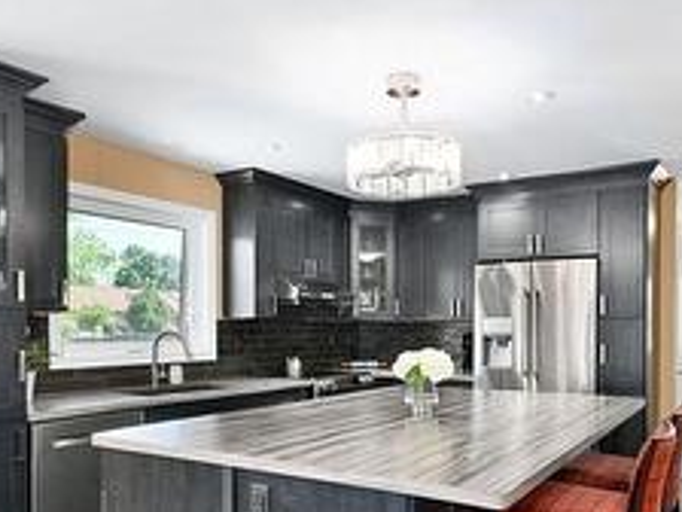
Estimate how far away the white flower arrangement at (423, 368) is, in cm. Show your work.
Edge pixels: (393, 362), (455, 370)
Actual size ≈ 26.4 cm
Size in the image = √((455 - 393)² + (370 - 362)²) = 63 px
Focal length ≈ 640 px
Distance from the camera = focal length · actual size / size in the image = 640 · 26.4 / 63 = 268.2 cm
